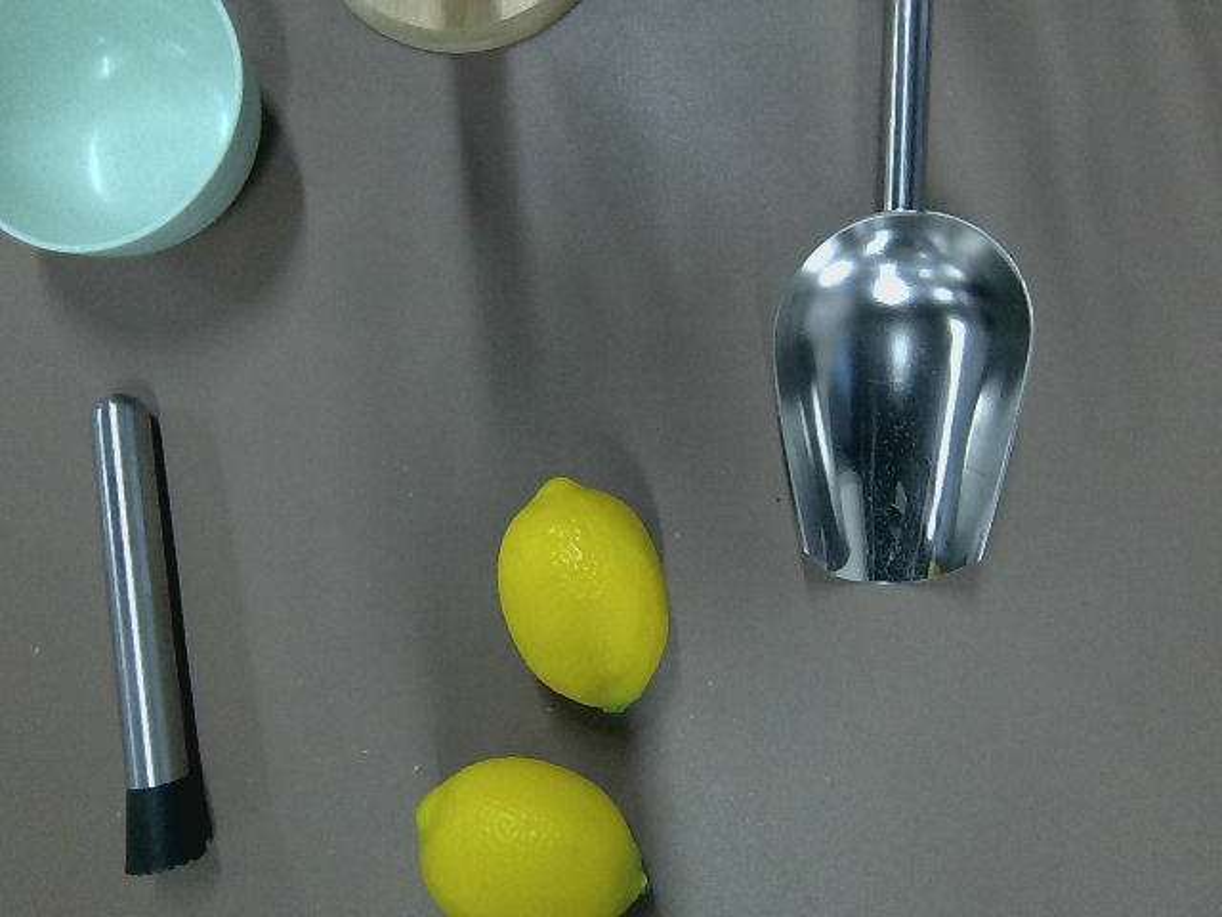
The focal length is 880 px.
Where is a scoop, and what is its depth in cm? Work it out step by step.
Location: (902, 344)
Endpoints: (880, 578), (929, 42)
Size in the image = sqrt((929 - 880)^2 + (578 - 42)^2) = 538 px
Real size ≈ 20.8 cm
Distance from the camera = focal length * real size / size in the image = 880 * 20.8 / 538 = 34.0 cm
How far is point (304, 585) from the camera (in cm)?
39.9
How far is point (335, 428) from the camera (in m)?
0.40
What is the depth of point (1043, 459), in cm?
36.6
